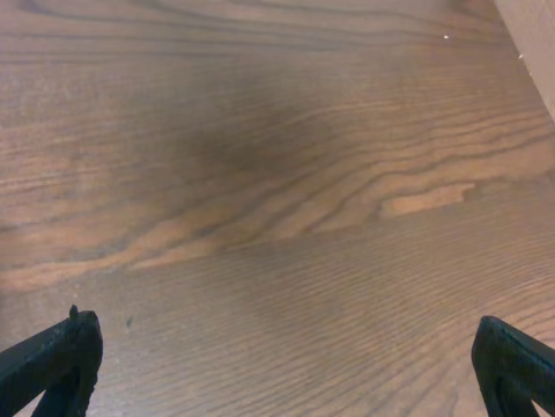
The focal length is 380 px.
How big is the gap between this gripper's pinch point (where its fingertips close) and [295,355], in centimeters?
21.6

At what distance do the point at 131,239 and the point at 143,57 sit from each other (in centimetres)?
17.3

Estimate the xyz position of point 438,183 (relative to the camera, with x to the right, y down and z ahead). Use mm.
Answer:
(166, -26, 380)

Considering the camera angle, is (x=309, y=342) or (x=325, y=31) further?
(x=325, y=31)

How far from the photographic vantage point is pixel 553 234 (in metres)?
0.393

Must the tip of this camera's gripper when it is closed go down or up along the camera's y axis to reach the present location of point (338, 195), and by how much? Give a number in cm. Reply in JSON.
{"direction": "up", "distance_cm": 4.7}

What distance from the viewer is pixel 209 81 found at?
358mm

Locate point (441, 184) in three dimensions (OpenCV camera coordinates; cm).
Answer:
(16.8, -2.4, 38.0)

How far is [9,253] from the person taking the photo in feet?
0.898

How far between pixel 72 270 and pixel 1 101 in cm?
15.4

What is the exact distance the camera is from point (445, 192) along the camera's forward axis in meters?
0.378

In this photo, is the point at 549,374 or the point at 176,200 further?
the point at 176,200

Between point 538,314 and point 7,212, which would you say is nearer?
point 7,212

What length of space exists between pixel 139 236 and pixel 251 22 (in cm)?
25.0

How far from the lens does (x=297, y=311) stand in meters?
0.306

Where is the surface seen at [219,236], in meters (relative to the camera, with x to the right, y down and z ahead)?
(-0.048, 0.023, 0.311)

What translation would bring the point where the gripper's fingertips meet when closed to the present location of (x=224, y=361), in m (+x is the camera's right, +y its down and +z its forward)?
(-0.041, 0.080, 0.187)

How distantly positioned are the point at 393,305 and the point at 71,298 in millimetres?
257

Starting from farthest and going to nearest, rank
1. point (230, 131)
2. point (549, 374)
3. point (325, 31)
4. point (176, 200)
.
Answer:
point (325, 31), point (230, 131), point (176, 200), point (549, 374)

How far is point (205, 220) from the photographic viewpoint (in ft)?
1.028

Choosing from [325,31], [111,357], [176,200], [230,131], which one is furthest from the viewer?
[325,31]

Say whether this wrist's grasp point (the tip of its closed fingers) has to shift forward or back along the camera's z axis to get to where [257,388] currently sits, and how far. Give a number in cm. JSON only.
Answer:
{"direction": "forward", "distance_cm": 18.6}

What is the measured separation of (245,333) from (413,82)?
322 millimetres

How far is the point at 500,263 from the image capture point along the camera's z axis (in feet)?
1.199

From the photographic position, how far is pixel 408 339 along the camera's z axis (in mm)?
319

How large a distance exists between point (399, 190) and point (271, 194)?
130 millimetres

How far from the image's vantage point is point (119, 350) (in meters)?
0.269
